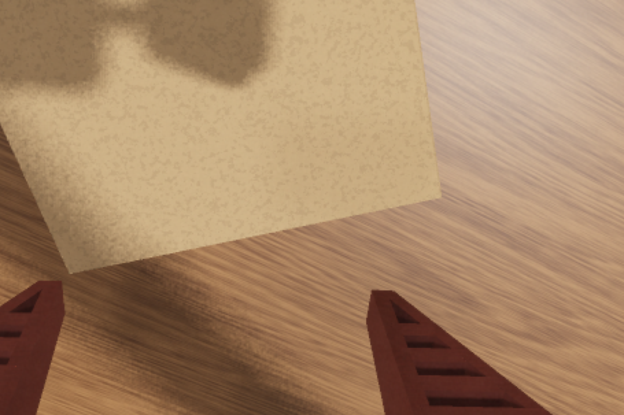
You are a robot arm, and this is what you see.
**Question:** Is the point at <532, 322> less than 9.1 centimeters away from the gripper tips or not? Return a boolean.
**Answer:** False

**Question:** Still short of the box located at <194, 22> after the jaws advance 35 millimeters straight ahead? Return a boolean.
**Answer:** True

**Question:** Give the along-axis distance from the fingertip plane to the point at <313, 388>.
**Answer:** 9.8 centimeters in the pointing direction.

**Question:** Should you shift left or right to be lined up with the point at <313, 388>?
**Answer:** Going by the photo, right.

